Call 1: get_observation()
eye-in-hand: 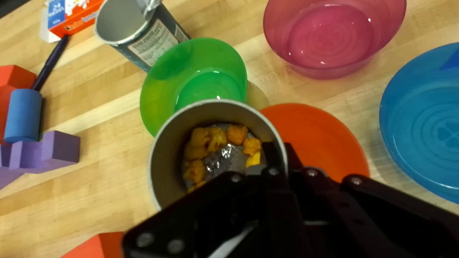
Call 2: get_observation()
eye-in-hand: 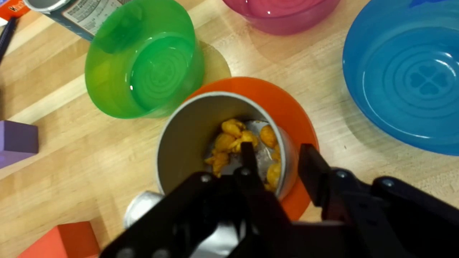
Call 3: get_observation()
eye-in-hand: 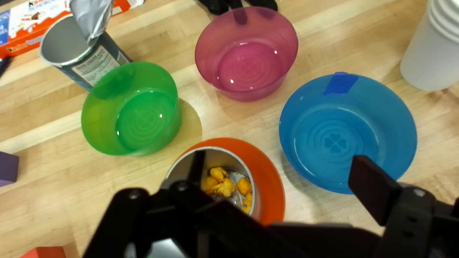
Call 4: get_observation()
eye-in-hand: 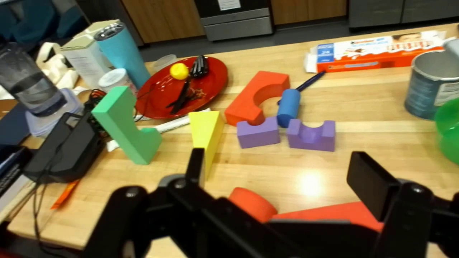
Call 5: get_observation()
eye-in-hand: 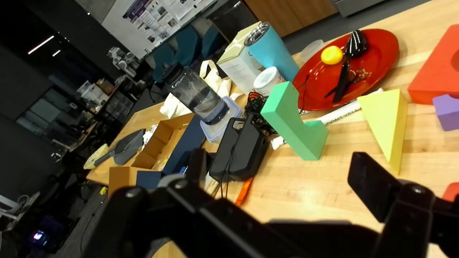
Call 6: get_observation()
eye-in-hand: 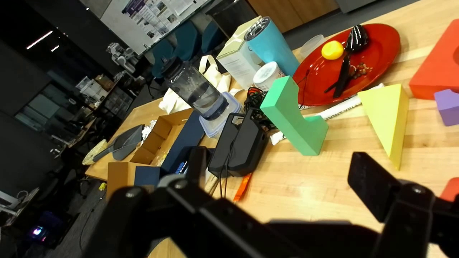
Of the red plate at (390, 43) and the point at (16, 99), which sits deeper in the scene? The point at (16, 99)
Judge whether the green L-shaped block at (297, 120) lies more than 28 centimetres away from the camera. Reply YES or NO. YES
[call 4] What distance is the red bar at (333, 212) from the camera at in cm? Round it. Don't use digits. Thirty-seven centimetres
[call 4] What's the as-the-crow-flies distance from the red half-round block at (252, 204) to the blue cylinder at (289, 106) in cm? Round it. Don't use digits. Twenty-one centimetres
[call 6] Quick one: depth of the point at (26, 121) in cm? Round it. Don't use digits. Five hundred thirteen centimetres
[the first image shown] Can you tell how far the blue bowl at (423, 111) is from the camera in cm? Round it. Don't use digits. Twenty-three centimetres
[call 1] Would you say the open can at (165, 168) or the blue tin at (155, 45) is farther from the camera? The blue tin
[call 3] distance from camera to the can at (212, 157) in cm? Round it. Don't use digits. Twenty-five centimetres
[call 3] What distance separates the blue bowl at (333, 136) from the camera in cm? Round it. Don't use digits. Twenty-nine centimetres
